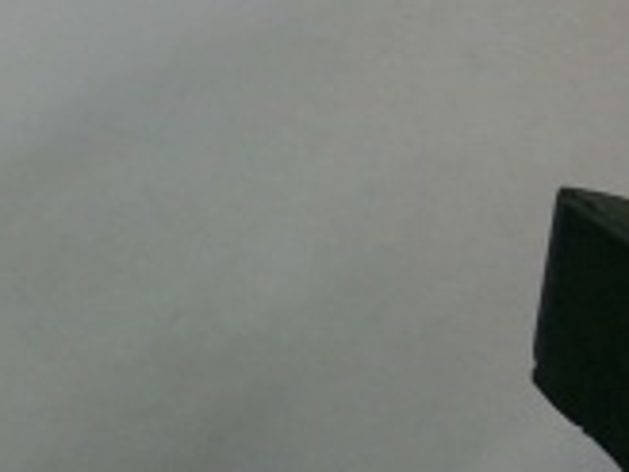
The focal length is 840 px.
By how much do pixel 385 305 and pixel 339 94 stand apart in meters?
0.048

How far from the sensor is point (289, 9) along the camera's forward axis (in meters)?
0.193

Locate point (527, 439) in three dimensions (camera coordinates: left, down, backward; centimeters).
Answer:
(-3.7, 3.6, -15.9)

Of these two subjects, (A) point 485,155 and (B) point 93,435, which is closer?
(B) point 93,435

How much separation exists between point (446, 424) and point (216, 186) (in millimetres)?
64

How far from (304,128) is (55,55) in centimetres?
6.1

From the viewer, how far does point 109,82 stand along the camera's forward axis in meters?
0.183

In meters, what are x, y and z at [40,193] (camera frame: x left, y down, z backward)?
(0.059, -0.009, -0.172)

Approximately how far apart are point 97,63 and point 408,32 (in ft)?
0.233

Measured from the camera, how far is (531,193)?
17.8 centimetres

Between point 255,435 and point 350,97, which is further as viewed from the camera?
point 350,97

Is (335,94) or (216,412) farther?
(335,94)

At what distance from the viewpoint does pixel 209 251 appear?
16.9 cm

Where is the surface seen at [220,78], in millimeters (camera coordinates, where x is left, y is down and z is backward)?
(21, -35, -185)

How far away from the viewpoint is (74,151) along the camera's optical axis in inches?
6.92

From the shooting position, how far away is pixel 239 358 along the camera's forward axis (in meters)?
0.161

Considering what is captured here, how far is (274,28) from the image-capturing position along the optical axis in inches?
7.52

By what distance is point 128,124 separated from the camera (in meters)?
0.179

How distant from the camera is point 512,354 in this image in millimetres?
165

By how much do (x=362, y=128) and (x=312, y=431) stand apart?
64 millimetres

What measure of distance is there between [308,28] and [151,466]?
4.01 inches
